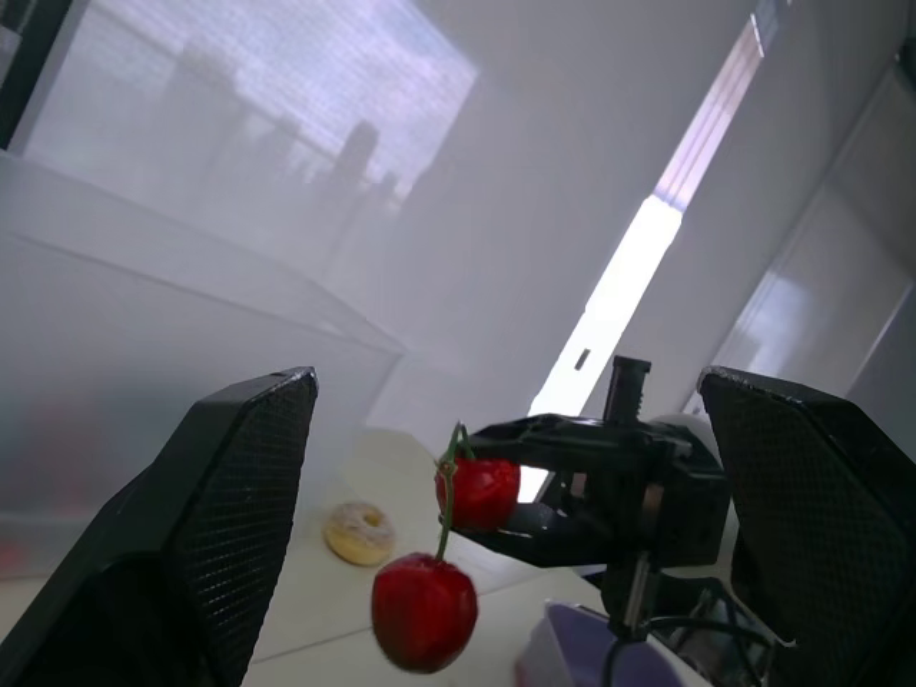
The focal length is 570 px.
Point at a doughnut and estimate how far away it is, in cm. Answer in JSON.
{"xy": [358, 528], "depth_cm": 56.5}
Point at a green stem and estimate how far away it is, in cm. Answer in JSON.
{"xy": [447, 465], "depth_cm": 18.8}
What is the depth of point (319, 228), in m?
0.89
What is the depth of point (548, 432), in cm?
21.1
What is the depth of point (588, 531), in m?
0.21
